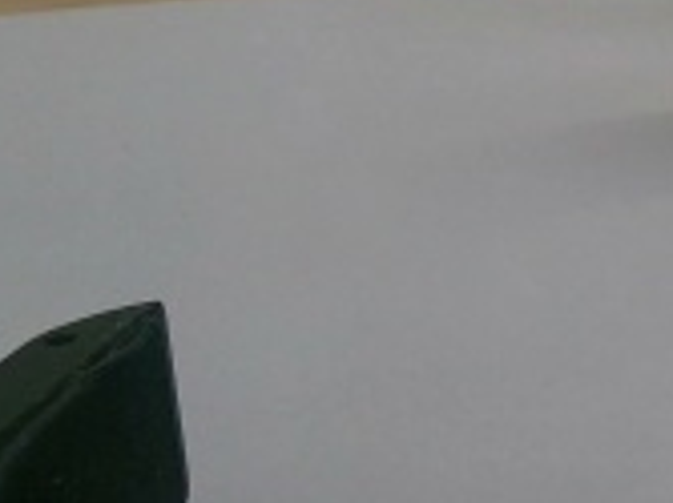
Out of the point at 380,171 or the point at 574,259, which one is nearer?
the point at 574,259

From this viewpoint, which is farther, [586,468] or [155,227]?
[155,227]

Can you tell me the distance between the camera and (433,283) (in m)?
0.24

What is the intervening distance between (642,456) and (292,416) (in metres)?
0.08

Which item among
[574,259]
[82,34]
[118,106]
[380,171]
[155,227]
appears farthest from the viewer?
[82,34]

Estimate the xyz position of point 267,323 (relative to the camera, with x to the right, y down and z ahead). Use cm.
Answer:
(-1.6, 1.9, 22.7)

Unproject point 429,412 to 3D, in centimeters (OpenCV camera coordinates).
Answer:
(2.1, 3.7, 19.6)

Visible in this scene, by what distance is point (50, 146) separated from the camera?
0.31 meters

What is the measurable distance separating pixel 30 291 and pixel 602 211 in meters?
0.16

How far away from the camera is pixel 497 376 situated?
0.20 m

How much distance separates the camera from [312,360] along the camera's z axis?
8.42 inches

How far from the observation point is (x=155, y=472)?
0.296ft

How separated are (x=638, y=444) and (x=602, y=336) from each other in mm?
38

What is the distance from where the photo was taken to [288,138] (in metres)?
0.31

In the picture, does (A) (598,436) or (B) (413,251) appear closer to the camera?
(A) (598,436)

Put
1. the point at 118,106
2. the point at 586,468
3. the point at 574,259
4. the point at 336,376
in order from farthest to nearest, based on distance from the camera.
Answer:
the point at 118,106, the point at 574,259, the point at 336,376, the point at 586,468

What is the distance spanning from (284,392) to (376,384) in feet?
0.07

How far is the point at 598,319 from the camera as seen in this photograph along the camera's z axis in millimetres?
220

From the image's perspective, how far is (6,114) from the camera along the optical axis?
0.33 m

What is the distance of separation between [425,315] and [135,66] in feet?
0.61

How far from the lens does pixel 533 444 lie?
0.19m

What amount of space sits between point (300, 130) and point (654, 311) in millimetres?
145

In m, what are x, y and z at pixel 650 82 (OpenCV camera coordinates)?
(0.126, -0.069, 0.340)
